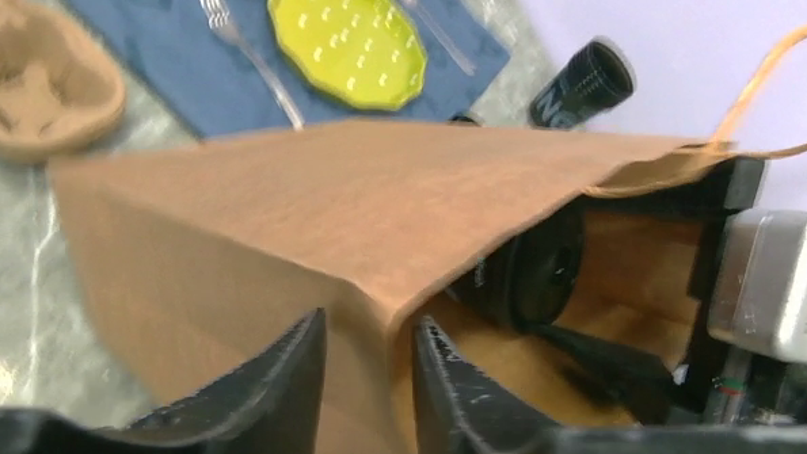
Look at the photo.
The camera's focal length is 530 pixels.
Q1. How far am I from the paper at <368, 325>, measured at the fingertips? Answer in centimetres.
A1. Approx. 0.9 cm.

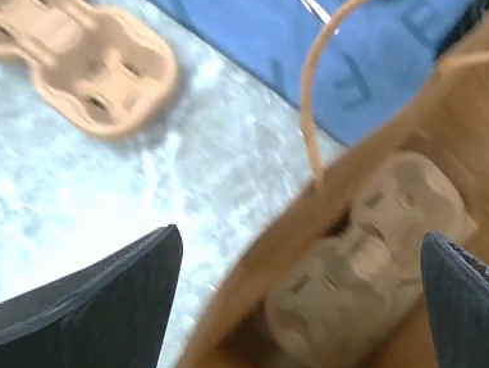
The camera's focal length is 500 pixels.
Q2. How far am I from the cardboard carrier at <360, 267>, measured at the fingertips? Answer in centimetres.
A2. Approx. 31.3 cm.

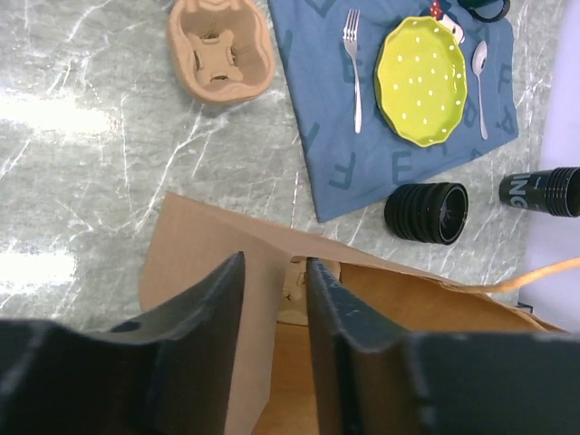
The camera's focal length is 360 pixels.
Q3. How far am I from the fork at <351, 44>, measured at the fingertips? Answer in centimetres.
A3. Approx. 44.7 cm.

